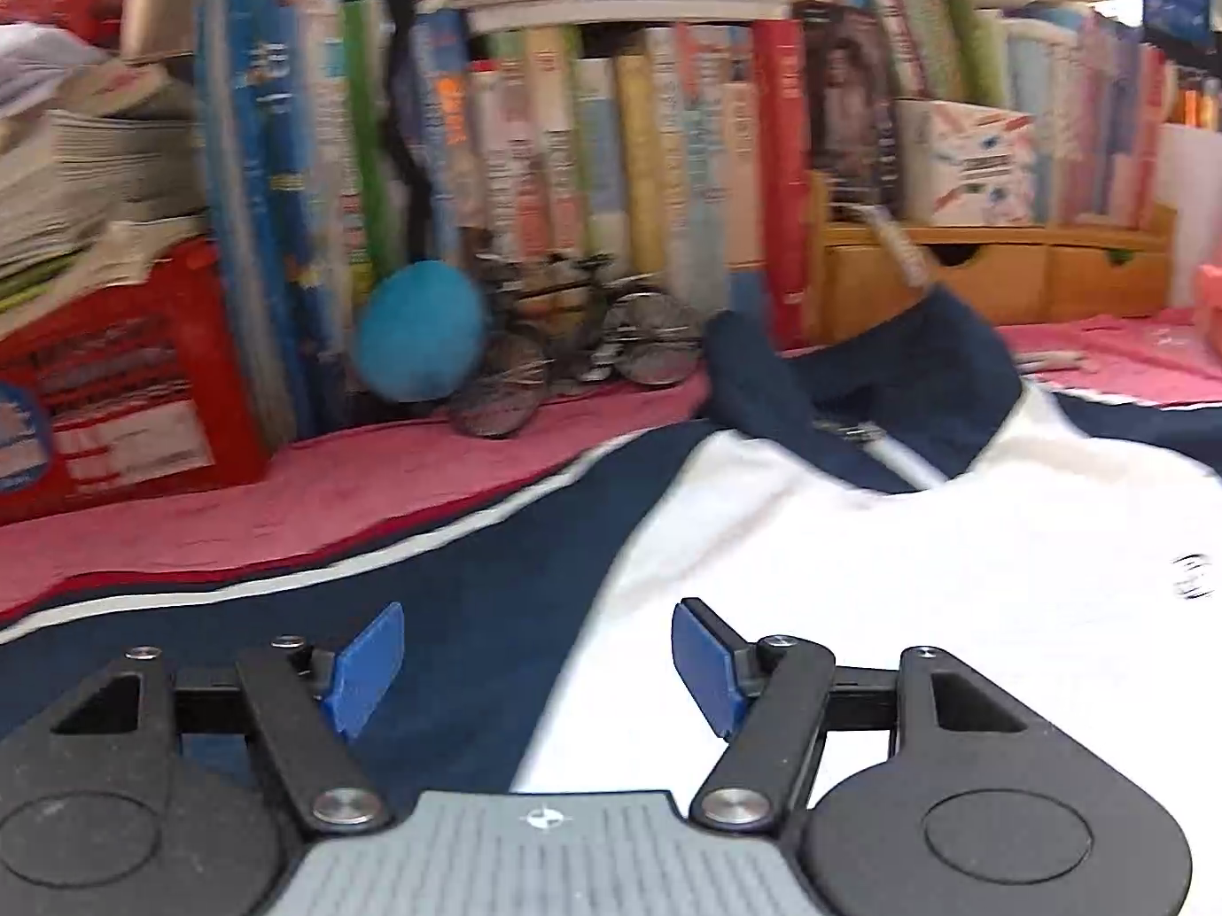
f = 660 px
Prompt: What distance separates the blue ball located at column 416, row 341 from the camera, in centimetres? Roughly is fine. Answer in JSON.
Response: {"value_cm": 33}

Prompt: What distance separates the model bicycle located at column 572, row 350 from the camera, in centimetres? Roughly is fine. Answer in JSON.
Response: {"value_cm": 39}

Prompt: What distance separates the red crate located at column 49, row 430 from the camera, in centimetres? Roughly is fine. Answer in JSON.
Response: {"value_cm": 32}

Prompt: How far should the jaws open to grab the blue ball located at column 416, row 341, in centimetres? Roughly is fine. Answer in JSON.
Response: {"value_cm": 7}

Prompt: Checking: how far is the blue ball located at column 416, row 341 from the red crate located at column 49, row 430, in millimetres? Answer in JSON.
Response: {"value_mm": 235}

